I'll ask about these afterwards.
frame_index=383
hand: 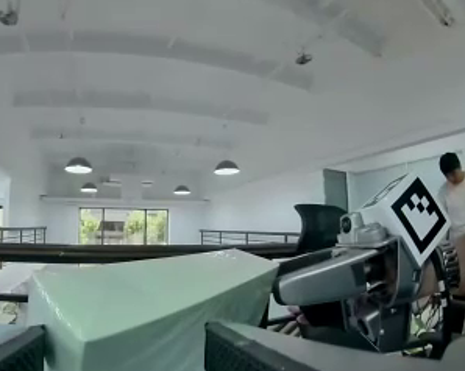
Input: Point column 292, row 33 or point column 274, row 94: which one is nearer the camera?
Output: Point column 292, row 33.
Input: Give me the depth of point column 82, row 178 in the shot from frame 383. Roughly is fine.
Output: Approximately 6.0 m.
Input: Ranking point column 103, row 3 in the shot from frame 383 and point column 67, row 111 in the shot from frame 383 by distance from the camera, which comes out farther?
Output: Farther: point column 67, row 111 in the shot from frame 383
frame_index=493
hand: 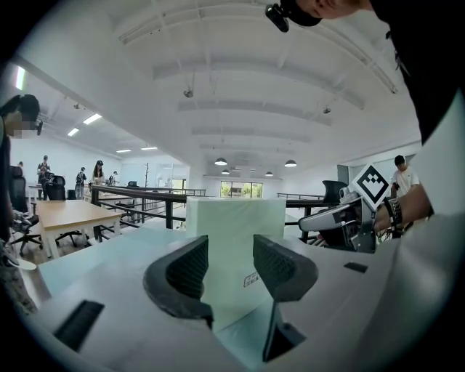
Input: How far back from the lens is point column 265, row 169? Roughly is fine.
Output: The camera is 7.1 m from point column 265, row 169.
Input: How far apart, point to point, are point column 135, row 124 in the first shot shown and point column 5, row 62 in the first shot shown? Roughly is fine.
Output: It comes to 3.0 m.
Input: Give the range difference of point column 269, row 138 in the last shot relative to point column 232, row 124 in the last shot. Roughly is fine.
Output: My estimate is 0.6 m.
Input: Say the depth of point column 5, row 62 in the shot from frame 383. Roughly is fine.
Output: I'd say 2.3 m.
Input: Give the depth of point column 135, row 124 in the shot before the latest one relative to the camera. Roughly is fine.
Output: Roughly 5.0 m from the viewpoint.
